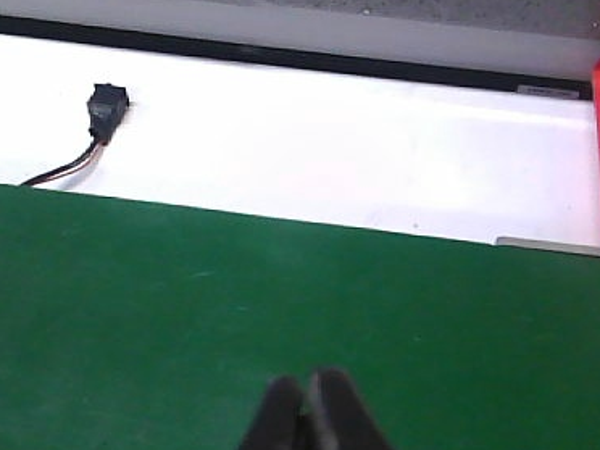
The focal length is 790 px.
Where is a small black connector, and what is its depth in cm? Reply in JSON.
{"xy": [108, 102], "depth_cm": 48.9}
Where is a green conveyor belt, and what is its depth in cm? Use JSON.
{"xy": [55, 358], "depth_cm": 32.3}
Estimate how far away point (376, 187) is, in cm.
46.6
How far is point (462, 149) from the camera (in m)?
0.485
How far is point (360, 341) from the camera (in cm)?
32.8
